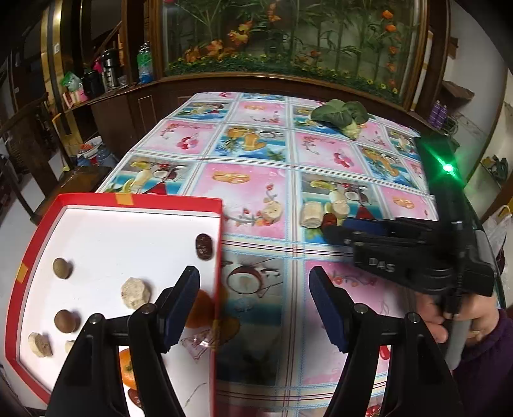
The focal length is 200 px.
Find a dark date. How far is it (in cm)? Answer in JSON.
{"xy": [204, 241], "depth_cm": 18.1}
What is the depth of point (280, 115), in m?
0.441
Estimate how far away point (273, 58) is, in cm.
95.7
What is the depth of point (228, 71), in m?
0.992
